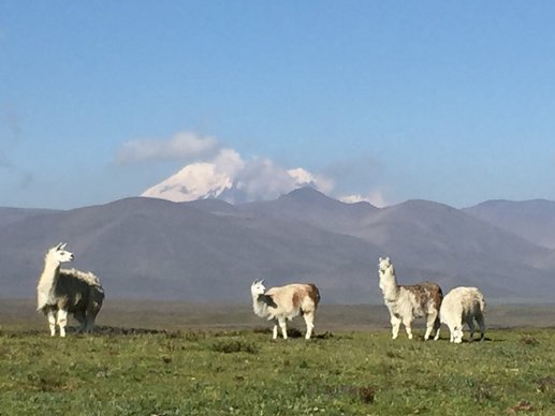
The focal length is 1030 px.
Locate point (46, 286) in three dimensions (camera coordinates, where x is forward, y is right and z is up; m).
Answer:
(33.78, -7.53, -2.58)

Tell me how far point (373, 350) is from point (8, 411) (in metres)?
14.4

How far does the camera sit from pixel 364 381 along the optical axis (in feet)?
76.5

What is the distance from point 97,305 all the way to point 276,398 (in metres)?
17.2

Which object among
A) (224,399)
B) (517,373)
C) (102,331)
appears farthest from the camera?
(102,331)

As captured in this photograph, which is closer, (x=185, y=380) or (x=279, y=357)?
(x=185, y=380)

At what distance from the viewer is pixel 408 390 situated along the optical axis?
2154 centimetres

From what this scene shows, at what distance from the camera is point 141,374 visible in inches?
917

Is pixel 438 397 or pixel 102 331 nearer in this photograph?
pixel 438 397

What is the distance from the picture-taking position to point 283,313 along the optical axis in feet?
118

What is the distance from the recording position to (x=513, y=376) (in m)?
24.3

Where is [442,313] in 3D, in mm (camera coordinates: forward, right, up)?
(36006, 5781, -3701)

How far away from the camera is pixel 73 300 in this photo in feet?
114

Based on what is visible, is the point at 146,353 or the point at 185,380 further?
the point at 146,353

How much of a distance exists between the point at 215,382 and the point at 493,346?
13.6 metres

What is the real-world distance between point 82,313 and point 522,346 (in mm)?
15006

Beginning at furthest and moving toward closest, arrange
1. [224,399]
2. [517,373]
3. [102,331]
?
1. [102,331]
2. [517,373]
3. [224,399]

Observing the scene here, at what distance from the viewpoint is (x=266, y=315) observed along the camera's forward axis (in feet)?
119

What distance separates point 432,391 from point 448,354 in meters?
8.28

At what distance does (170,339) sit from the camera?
32.5 m

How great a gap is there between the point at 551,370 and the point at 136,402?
38.1ft

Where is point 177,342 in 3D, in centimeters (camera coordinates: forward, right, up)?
(3115, -301, -407)

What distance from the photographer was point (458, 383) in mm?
22803
